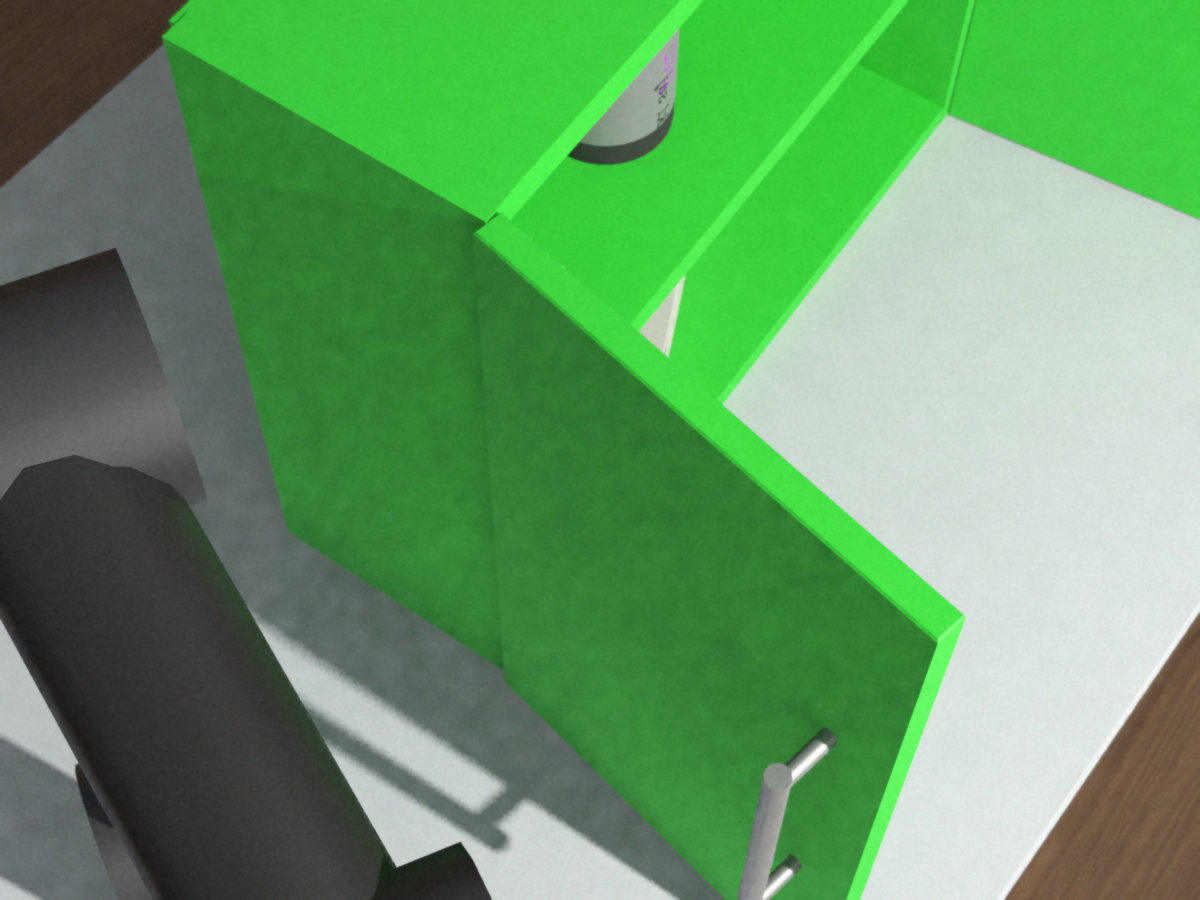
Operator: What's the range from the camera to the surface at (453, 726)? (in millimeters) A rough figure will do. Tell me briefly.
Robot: Looks like 1091 millimeters.
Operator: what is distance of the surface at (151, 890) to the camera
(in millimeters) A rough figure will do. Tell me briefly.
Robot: 515 millimeters.
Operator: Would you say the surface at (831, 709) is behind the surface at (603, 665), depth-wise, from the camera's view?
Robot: No
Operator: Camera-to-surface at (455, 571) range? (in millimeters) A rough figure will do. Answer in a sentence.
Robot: I'd estimate 1040 millimeters.
